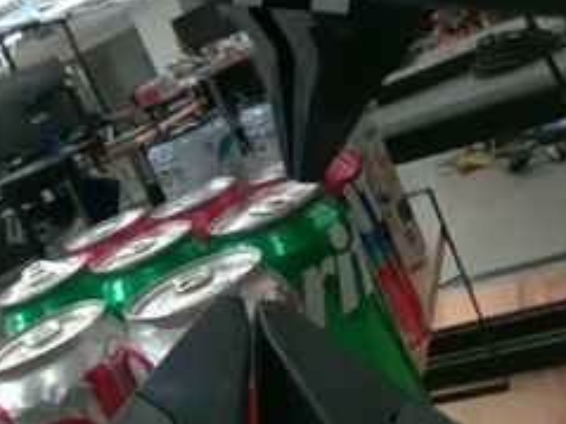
Who's farther from the camera here, point (228, 131) or the cans at (185, 294)?
a) the cans at (185, 294) b) point (228, 131)
=> b) point (228, 131)
Is point (48, 349) further back in the scene than point (534, 387)?
a) Yes b) No
=> b) No
depth of point (133, 62)
a) 502.3 cm b) 135.5 cm c) 260.9 cm
=> a) 502.3 cm
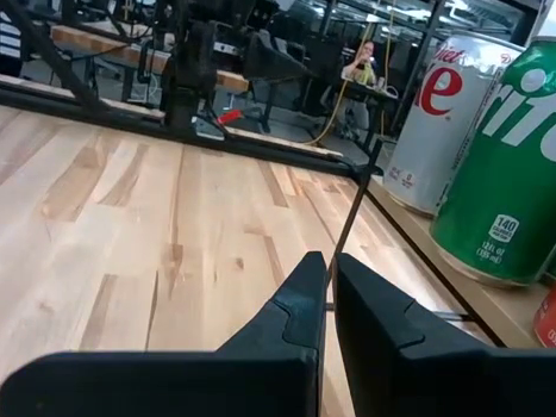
Who's farther from the camera here, point (553, 269) or the green can at (529, 162)?
a) point (553, 269) b) the green can at (529, 162)
=> a) point (553, 269)
Is point (330, 241) further back in the scene than point (345, 33)?
a) Yes b) No
=> b) No
depth of point (412, 311)
a) 6.9 cm b) 13.4 cm c) 26.0 cm d) 50.3 cm
=> a) 6.9 cm
